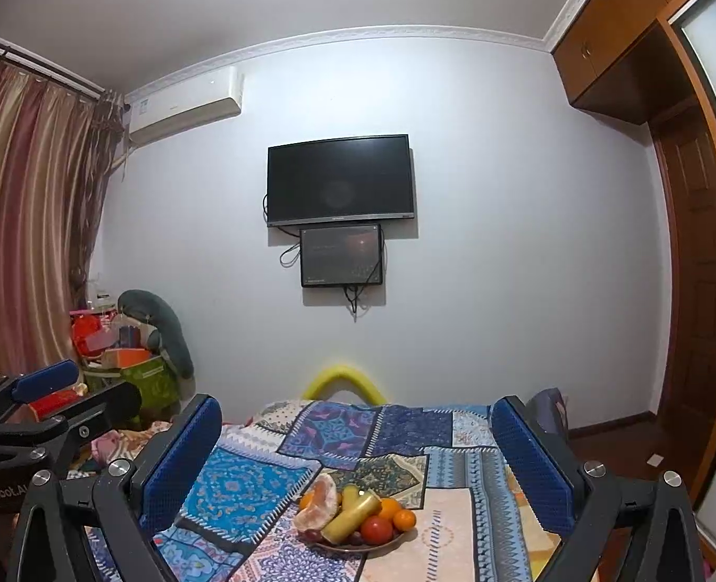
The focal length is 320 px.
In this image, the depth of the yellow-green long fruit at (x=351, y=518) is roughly 15.9 in.
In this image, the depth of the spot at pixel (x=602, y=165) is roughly 56.8 in.
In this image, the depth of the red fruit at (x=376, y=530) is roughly 15.4 in.
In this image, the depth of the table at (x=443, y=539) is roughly 15.5 in.
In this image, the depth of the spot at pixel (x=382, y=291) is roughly 63.0 in.
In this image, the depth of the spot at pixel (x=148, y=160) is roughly 68.3 in.
